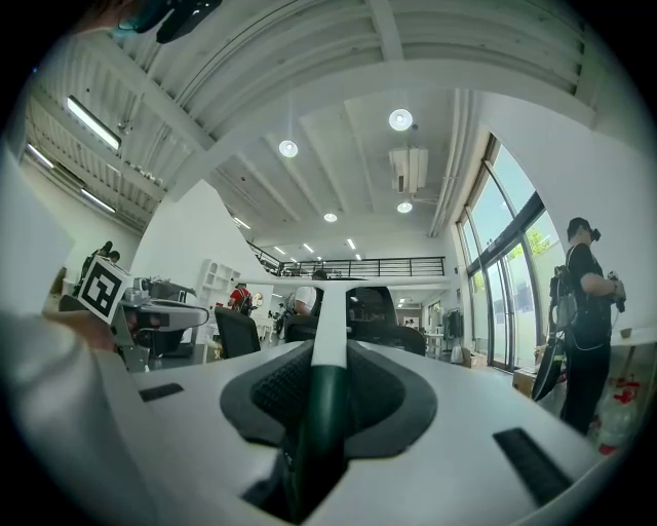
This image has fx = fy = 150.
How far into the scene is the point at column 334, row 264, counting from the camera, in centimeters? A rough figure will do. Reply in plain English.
In camera coordinates, the point at column 334, row 264 has a depth of 644 cm.
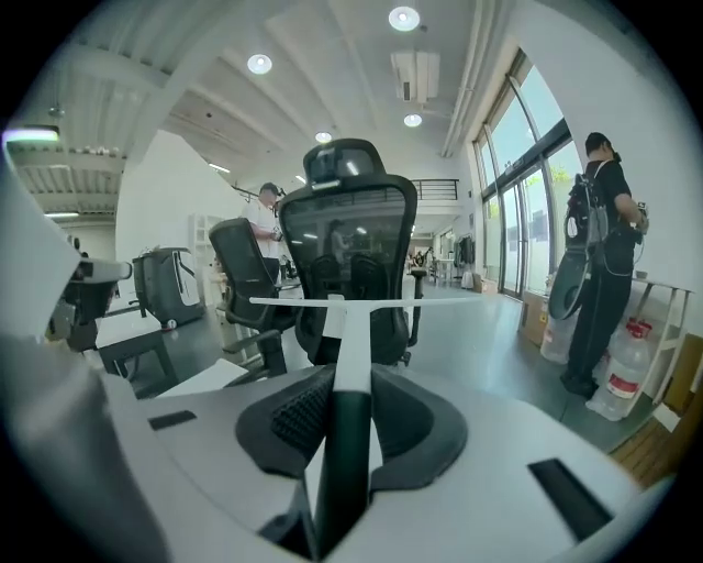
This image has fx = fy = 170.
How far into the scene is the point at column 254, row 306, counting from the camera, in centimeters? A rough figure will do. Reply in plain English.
In camera coordinates, the point at column 254, row 306 has a depth of 83 cm.
